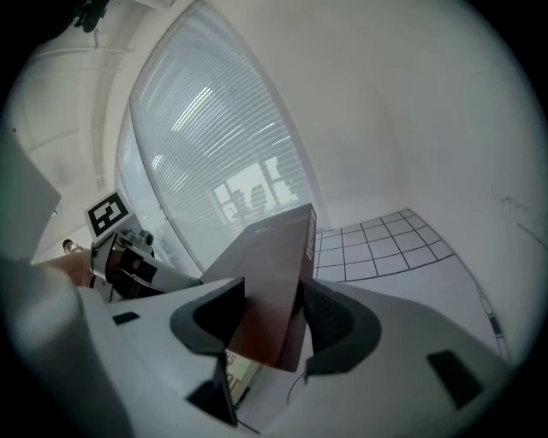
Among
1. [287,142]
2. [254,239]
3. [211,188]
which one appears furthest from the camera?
[211,188]

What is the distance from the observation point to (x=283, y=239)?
0.441ft

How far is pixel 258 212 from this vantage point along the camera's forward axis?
55.3 cm

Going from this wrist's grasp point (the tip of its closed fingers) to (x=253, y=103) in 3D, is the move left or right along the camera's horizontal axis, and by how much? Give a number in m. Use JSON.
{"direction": "left", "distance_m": 0.067}

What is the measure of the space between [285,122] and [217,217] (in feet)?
1.795

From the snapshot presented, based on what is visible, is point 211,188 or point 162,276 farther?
point 211,188

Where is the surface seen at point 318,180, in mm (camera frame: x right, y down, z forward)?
(140, -119, 386)

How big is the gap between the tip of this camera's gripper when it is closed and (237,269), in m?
0.037

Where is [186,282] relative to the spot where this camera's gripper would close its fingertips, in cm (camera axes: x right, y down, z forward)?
(-9.6, 2.3, 1.8)

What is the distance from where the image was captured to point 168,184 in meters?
0.699

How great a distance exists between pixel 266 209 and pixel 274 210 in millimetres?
34

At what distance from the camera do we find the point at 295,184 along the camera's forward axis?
44.8 cm

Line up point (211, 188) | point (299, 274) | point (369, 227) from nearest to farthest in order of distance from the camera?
point (299, 274)
point (369, 227)
point (211, 188)

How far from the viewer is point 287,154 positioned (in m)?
0.411

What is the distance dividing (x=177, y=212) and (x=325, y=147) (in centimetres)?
95.6

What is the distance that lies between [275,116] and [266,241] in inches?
16.69

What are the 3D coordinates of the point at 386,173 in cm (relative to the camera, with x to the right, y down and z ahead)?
(33.0, -13.1, 29.8)

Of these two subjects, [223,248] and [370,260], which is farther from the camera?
[223,248]

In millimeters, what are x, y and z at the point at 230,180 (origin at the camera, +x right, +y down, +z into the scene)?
(-188, -164, 531)

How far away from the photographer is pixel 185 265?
1.106m

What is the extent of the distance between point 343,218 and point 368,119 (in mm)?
313

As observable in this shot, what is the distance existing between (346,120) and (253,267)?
42.4 centimetres

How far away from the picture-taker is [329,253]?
13.30 inches

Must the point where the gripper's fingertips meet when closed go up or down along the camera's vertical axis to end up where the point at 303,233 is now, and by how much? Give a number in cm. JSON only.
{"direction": "up", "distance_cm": 3.6}

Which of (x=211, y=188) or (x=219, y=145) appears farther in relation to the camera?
(x=211, y=188)

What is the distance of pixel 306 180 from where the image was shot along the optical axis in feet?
1.399

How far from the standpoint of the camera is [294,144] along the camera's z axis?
1.204 ft
